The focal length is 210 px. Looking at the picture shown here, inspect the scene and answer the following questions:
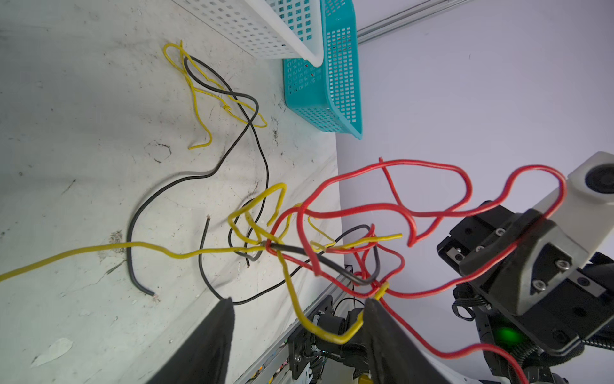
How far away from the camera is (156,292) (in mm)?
202

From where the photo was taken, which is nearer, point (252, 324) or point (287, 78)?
point (252, 324)

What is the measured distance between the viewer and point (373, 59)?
0.72 m

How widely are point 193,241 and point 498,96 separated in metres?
0.77

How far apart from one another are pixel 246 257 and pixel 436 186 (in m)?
0.59

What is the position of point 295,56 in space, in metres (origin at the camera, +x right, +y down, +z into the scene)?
(-0.009, -0.185, 0.323)

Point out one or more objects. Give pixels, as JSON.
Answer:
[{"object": "yellow cable", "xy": [327, 335]}]

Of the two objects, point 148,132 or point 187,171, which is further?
point 187,171

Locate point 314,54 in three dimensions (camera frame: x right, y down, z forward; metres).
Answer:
(0.021, -0.195, 0.337)

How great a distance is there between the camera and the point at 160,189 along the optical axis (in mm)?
209

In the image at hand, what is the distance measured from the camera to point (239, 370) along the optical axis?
28.1cm

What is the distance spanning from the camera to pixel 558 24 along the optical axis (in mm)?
516

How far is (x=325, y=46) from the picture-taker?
0.36 metres

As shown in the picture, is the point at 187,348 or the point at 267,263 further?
the point at 267,263

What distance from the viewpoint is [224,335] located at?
8.7 cm

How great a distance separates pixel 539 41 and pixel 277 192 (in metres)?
0.73

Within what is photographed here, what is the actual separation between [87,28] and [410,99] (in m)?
0.73

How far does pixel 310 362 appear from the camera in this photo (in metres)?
0.42
